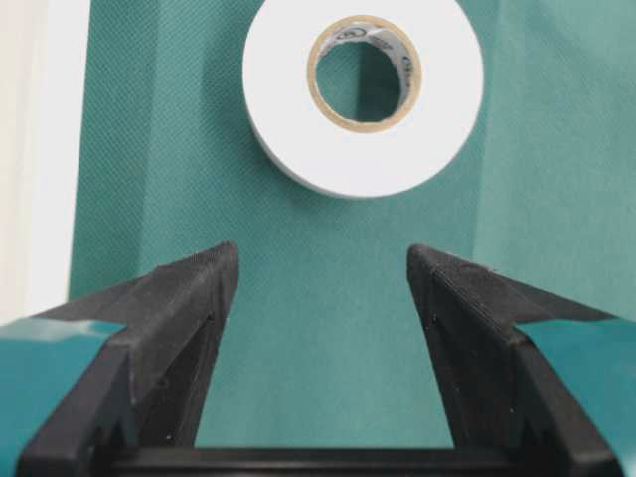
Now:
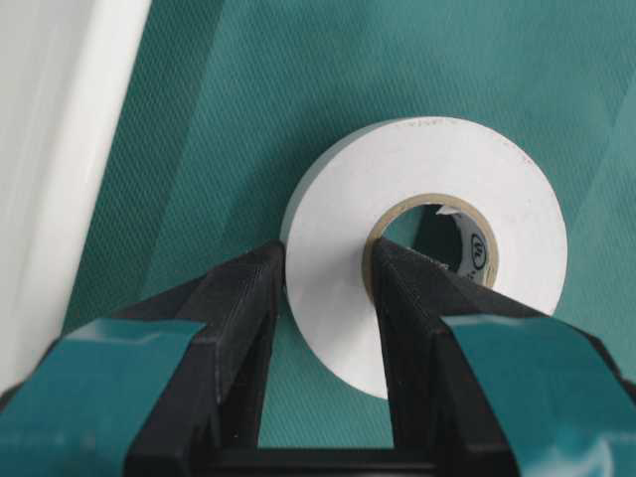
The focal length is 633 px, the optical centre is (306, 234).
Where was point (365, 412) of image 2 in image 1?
[354, 236]
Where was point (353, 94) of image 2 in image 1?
out of view
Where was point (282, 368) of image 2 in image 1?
[272, 207]
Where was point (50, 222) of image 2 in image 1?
[45, 58]
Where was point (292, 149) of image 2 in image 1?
[238, 23]
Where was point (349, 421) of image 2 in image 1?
[342, 246]
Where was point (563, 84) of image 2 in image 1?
out of view
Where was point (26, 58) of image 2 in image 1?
out of view
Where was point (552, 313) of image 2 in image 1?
on the gripper
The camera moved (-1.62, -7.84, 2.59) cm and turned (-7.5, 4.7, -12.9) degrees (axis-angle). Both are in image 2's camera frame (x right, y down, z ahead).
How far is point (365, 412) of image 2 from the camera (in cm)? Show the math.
Same point in image 1: (354, 236)
Lens distortion: small
Corrected for the turn = (354, 236) rotated by (7.5, -4.7, 12.9) degrees = (310, 158)
Parallax in y = 158 - 412 = -254 px
Pixels from centre = 158 - 234 = -76 px
Depth = (focal length * move down - pixels from centre * move ahead) / parallax = (633 * (-7.84) - (-76) * 2.59) / (-254) = (-4962.72 - (-196.84)) / (-254) = -4765.88 / (-254) = 18.8 cm
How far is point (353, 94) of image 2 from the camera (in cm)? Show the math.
Same point in image 1: out of view, so can't triangulate
Estimated depth ~ 17.0 cm
